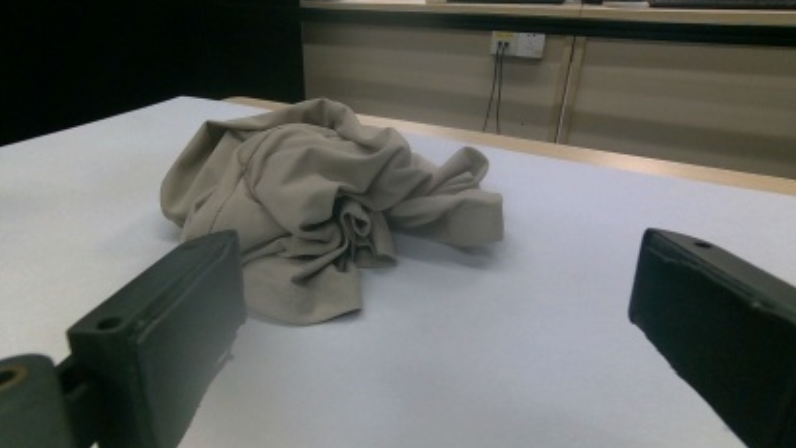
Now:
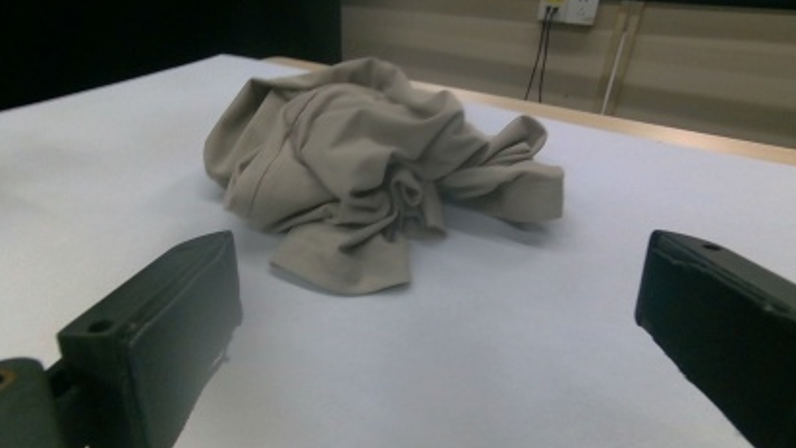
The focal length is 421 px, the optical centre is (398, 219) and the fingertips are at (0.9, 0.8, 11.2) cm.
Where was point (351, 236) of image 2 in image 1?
[303, 268]
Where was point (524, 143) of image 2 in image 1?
[468, 173]
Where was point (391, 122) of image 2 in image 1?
[338, 158]
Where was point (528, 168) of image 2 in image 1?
[470, 196]
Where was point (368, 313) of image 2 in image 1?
[321, 341]
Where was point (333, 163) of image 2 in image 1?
[284, 199]
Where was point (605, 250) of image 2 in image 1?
[548, 268]
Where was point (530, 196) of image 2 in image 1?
[472, 221]
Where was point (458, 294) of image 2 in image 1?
[407, 317]
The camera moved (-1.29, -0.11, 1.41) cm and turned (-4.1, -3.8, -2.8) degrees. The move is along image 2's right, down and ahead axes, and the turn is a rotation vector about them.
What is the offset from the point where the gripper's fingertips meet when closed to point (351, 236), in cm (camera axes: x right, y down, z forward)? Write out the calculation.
Same point in image 1: (303, 268)
Lens distortion: small
With the camera's turn undone = (303, 268) rotated by (4.1, 3.8, 2.8) degrees = (331, 233)
Disparity in x = 331 - 351 = -20 px
Pixels from centre = 331 - 398 = -67 px
Depth = (focal length * move right - pixels from centre * move ahead) / disparity = (421 * (-1.29) - (-67) * 1.41) / (-20) = (-543.09 - (-94.47)) / (-20) = -448.62 / (-20) = 22.4 cm
Right of the camera = (x - centre x) * depth / focal length = (351 - 398) * 22.4 / 421 = -2.5 cm
Down from the camera = (y - centre y) * depth / focal length = (236 - 219) * 22.4 / 421 = 0.9 cm
From the fingertips = (right, down, depth) - fingertips = (-2.5, 0.9, 22.4) - (0.9, 0.8, 11.2) = (-3.4, 0.1, 11.2) cm
Is that point where the fingertips would close? no
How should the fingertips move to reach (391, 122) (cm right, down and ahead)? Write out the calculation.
Same point in image 1: (338, 158)
Lens distortion: small
With the camera's turn undone = (338, 158) rotated by (4.1, 3.8, 2.8) degrees = (369, 125)
Disparity in x = 369 - 391 = -22 px
Pixels from centre = 369 - 398 = -29 px
Depth = (focal length * move right - pixels from centre * move ahead) / disparity = (421 * (-1.29) - (-29) * 1.41) / (-22) = (-543.09 - (-40.89)) / (-22) = -502.2 / (-22) = 22.8 cm
Right of the camera = (x - centre x) * depth / focal length = (391 - 398) * 22.8 / 421 = -0.4 cm
Down from the camera = (y - centre y) * depth / focal length = (122 - 219) * 22.8 / 421 = -5.3 cm
From the fingertips = (right, down, depth) - fingertips = (-0.4, -5.3, 22.8) - (0.9, 0.8, 11.2) = (-1.3, -6.1, 11.6) cm
Is that point where the fingertips would close? no
